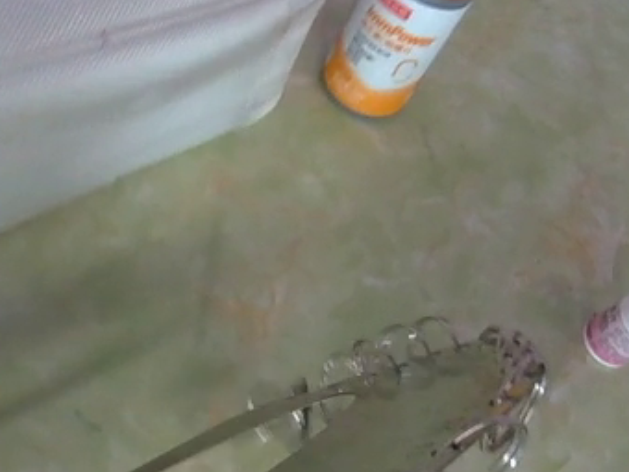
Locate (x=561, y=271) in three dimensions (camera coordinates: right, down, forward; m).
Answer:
(0.137, 0.020, 0.413)

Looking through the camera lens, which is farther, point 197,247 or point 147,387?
point 197,247

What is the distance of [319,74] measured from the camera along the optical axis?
427mm

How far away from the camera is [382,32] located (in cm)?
37.2

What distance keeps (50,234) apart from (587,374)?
0.275 metres

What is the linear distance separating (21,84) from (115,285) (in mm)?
100

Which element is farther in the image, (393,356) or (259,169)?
(259,169)

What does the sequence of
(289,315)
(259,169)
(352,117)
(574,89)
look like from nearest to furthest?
(289,315), (259,169), (352,117), (574,89)

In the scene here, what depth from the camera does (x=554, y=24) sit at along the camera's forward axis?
54.2 cm

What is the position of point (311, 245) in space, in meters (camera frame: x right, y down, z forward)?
(-0.002, 0.005, 0.362)

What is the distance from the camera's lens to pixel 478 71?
18.98 inches

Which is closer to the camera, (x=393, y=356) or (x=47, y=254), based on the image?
(x=47, y=254)

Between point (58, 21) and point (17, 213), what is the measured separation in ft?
0.282

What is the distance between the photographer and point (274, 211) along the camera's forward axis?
364mm

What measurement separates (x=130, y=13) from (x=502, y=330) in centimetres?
23.4

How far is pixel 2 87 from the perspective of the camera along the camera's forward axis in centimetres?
24.2

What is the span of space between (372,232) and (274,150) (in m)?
0.067

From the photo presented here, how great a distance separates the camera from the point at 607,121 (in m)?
0.503

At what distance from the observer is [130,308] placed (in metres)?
0.310

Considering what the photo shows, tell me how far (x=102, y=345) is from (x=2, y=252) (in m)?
0.059

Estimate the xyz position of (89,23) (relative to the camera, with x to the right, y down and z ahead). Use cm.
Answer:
(-8.3, -7.8, 26.6)

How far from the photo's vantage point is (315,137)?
1.312 ft

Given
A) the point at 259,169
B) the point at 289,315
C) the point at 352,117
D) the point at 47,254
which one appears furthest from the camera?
the point at 352,117
